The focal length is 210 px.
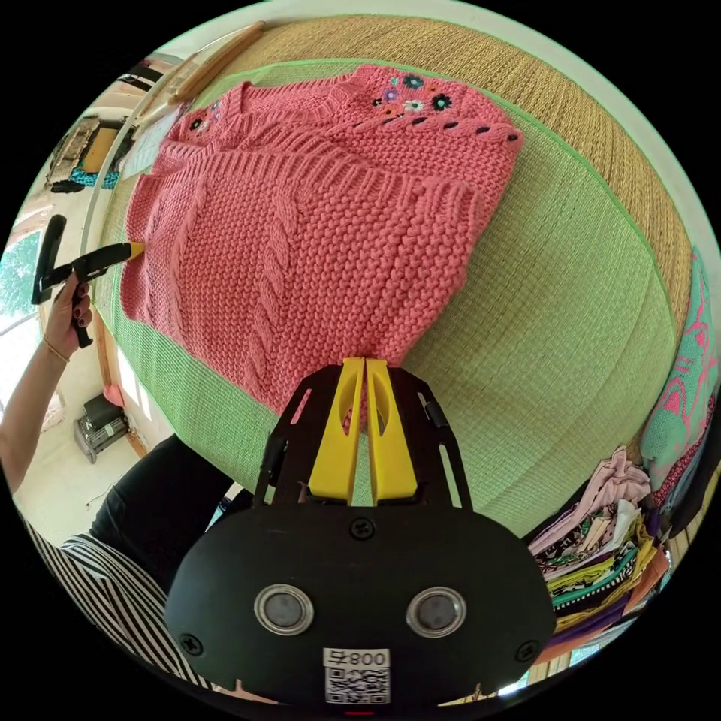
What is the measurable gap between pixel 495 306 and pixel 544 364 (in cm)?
8.8

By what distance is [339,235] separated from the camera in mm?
128

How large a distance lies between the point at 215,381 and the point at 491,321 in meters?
0.363

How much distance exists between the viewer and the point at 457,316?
0.188 metres

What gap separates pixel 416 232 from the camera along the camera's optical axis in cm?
11.5

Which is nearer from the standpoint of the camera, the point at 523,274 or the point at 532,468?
the point at 523,274

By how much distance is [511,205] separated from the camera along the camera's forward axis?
137mm

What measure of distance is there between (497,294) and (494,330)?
3.4 centimetres

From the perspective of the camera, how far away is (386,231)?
0.399ft

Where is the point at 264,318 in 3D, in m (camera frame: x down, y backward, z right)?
(-0.041, -0.167, -0.084)

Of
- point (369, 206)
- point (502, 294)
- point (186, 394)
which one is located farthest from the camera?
point (186, 394)

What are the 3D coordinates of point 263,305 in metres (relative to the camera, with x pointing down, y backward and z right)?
(-0.052, -0.166, -0.085)

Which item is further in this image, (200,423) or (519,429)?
(200,423)

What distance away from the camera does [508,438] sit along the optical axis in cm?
21.6

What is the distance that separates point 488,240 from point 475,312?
70 millimetres

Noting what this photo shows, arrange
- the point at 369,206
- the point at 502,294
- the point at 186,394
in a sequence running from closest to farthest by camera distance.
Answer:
the point at 369,206
the point at 502,294
the point at 186,394

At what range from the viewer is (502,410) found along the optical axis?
0.678 feet

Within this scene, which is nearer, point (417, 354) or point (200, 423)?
point (417, 354)

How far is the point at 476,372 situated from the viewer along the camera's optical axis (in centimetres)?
20.2

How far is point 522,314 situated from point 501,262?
0.179 feet

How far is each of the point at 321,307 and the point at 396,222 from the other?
0.255ft

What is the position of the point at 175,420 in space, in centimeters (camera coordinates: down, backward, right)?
(11.8, -34.4, -40.9)

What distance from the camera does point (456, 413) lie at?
22.0cm
